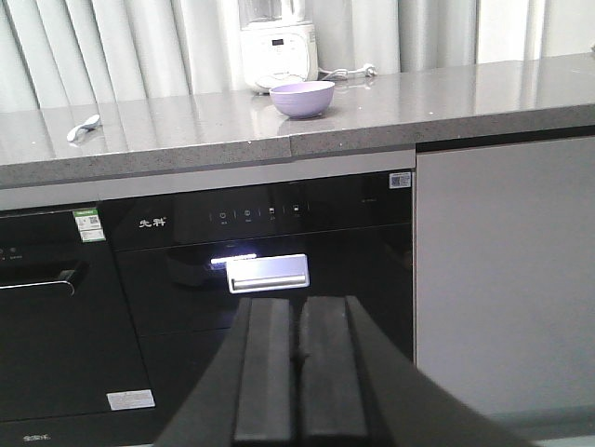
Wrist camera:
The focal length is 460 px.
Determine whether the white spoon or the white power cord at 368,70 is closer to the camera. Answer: The white spoon.
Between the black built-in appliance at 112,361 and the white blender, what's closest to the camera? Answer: The black built-in appliance.
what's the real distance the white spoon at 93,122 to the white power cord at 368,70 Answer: 77.5 centimeters.
